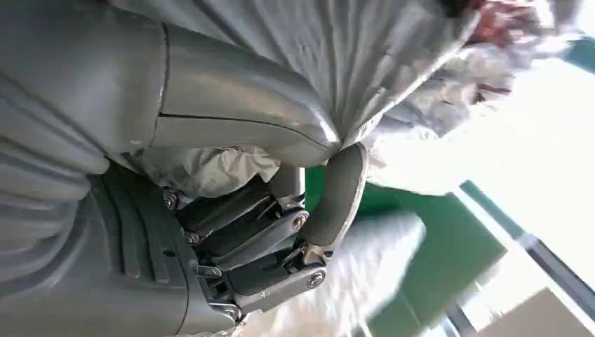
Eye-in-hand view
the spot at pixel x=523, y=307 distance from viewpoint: 8.5 ft.
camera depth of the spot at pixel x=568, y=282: 8.1 ft.
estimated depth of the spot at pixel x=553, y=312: 8.0 ft.
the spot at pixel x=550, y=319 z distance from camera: 8.0 ft.
